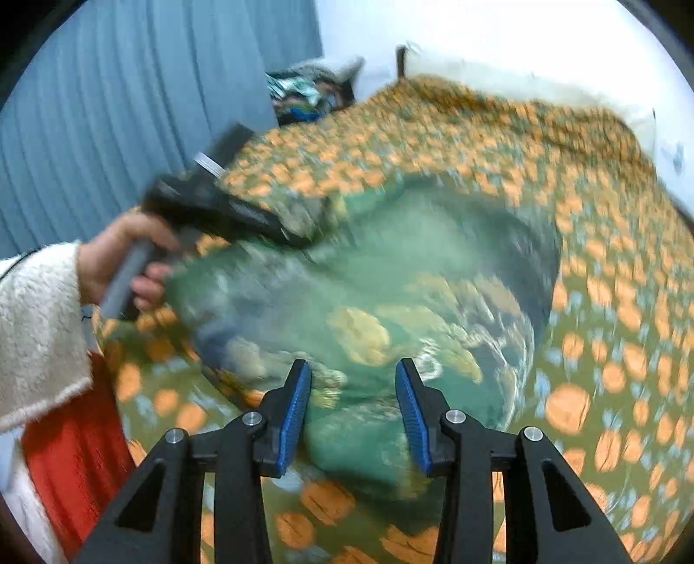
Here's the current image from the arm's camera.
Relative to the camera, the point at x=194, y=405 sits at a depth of 19.2cm.
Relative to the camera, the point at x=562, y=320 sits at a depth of 21.7cm.
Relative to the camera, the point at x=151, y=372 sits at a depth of 22.0cm.
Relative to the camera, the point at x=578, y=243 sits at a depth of 31.0cm.
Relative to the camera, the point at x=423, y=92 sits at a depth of 100.0cm.
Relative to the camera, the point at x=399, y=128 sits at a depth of 85.9cm.
